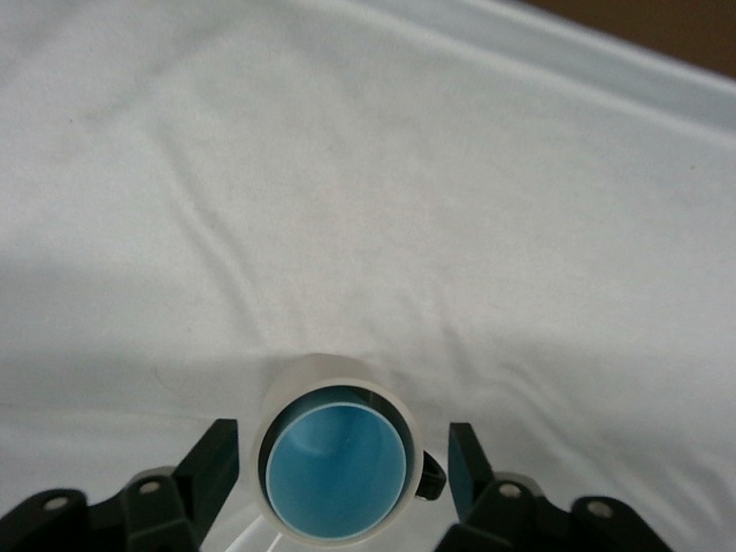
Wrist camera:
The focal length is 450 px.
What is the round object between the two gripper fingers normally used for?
Holding drinks
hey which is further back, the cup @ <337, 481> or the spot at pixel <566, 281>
The spot at pixel <566, 281>.
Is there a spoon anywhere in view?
No, there is no spoon in view.
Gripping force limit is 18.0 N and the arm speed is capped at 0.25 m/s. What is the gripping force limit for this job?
18.0 N
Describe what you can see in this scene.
A pale mug with a dark handle and light blue inside sits on a wrinkled white cloth. Two black gripper fingers reach in from the bottom, one on each side of it. The rest of the cloth is mostly empty, with a brown area at the top right corner.
